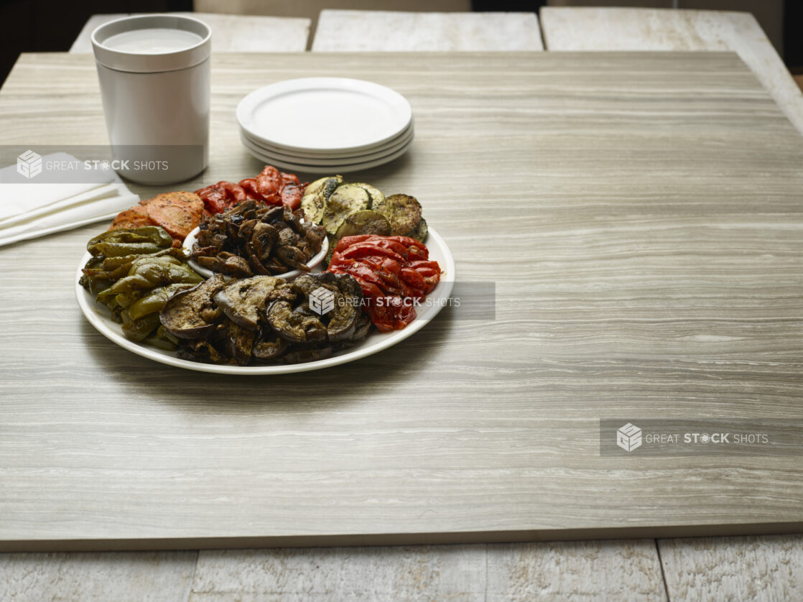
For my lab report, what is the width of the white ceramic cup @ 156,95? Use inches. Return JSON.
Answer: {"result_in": 4.9}
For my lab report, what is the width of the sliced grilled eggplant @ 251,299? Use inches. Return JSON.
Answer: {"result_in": 2.5}
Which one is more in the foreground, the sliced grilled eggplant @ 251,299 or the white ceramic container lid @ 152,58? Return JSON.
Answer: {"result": "sliced grilled eggplant"}
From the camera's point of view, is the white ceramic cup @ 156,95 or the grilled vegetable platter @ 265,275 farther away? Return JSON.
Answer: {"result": "white ceramic cup"}
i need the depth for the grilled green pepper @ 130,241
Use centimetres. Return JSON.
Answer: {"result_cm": 119.3}
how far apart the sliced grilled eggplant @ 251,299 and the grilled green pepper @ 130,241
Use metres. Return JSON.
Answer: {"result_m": 0.184}
